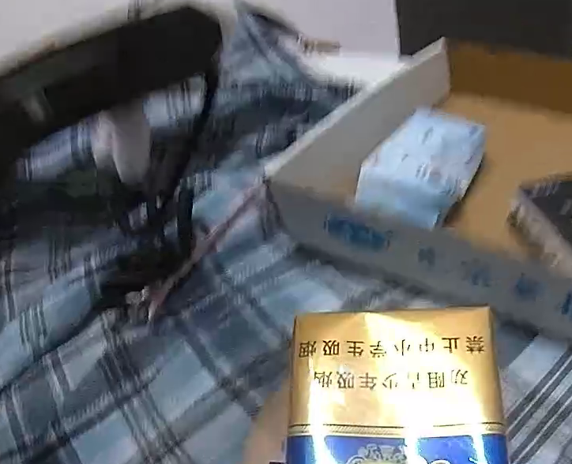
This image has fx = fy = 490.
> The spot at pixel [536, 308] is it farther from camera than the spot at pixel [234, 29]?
no
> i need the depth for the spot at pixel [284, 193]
around 21.5 cm
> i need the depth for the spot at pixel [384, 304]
around 19.9 cm
